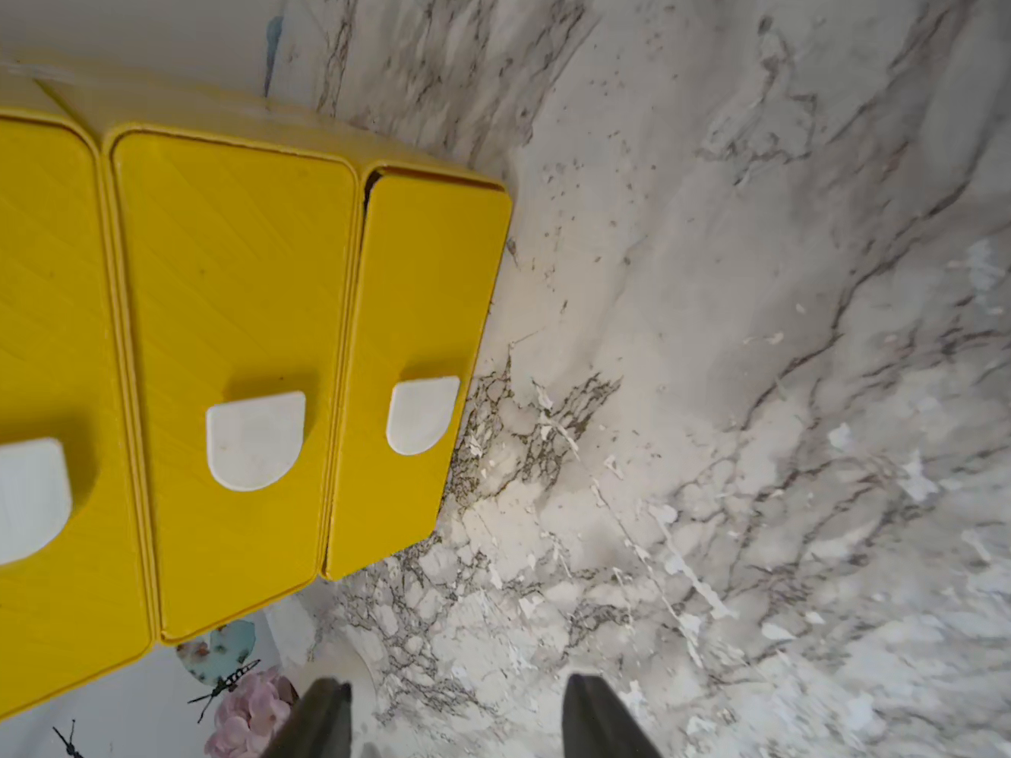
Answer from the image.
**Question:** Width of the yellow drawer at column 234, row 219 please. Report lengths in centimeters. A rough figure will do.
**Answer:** 7 centimeters

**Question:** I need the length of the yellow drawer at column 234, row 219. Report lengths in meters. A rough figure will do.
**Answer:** 0.18 meters

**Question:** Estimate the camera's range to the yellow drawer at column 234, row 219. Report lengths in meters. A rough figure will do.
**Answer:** 0.15 meters

